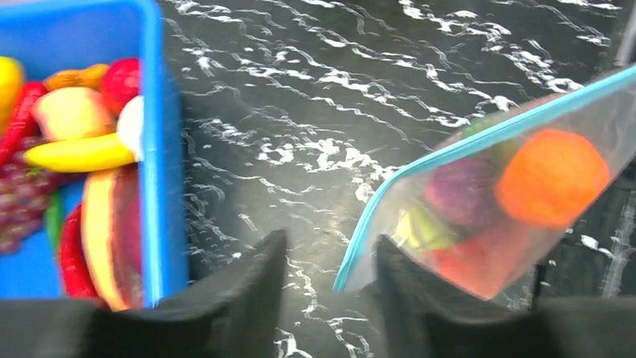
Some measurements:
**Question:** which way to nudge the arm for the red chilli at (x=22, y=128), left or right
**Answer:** left

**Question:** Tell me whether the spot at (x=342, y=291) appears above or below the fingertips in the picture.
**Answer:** below

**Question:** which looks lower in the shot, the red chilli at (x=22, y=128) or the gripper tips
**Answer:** the gripper tips

